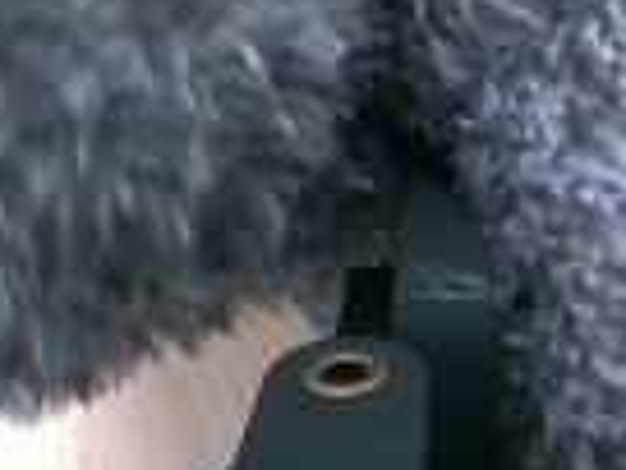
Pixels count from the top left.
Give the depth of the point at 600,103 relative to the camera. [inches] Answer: 3.1
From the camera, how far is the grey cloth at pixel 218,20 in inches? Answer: 3.4
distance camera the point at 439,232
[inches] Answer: 3.3
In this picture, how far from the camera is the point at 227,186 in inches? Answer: 3.7
